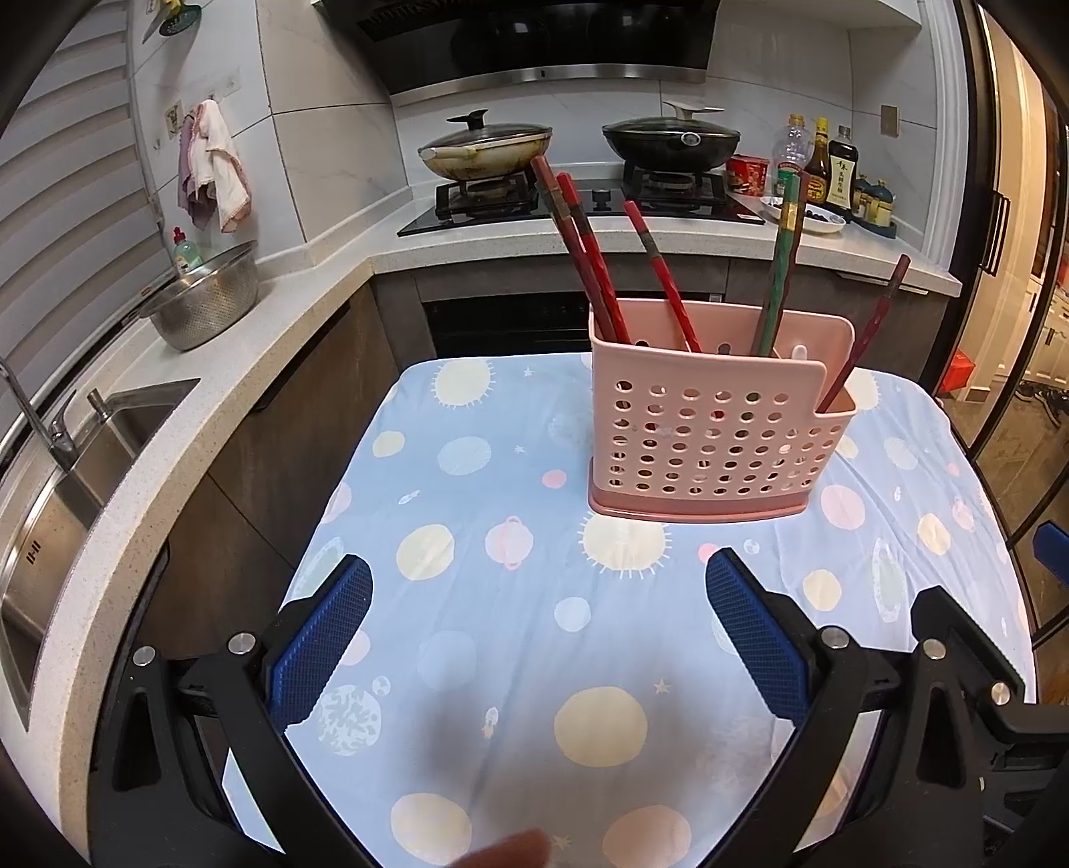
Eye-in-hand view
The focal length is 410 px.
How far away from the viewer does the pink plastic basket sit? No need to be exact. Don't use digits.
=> Twenty-three centimetres
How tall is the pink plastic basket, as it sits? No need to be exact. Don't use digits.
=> Fourteen centimetres
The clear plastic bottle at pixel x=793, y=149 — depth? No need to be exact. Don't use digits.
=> Seventy-nine centimetres
